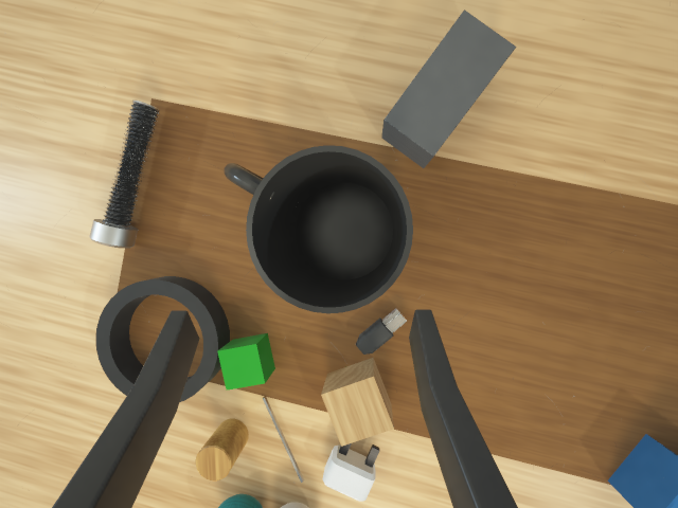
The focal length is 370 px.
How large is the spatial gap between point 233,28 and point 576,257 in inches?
12.55

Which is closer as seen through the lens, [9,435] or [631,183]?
[631,183]

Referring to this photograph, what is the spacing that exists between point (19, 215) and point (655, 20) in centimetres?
51.9

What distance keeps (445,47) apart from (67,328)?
36.8 centimetres

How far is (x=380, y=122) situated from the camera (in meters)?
0.288

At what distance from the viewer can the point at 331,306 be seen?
0.187m

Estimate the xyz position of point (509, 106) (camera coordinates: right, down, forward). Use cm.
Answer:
(12.7, -11.1, 27.9)

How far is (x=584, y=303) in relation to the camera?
0.282 meters

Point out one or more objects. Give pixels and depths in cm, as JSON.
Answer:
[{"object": "charger", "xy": [351, 471], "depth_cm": 27.9}, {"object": "cube", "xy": [357, 402], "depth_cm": 26.1}, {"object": "plug", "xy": [379, 332], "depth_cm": 28.2}, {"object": "cylinder", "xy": [221, 450], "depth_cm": 27.0}, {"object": "mug", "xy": [326, 228], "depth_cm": 29.1}, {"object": "block", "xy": [445, 88], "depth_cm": 23.7}]

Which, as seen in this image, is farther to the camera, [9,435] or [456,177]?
[9,435]

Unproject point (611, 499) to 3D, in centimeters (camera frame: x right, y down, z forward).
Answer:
(21.2, 19.0, 28.9)

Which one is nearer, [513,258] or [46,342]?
[513,258]

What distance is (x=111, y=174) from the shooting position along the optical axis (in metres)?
0.308

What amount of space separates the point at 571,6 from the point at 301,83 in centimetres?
20.5

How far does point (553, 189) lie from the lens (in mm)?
279

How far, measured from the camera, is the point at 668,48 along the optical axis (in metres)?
0.268

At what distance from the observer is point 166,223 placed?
0.306 metres

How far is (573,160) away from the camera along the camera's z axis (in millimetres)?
277
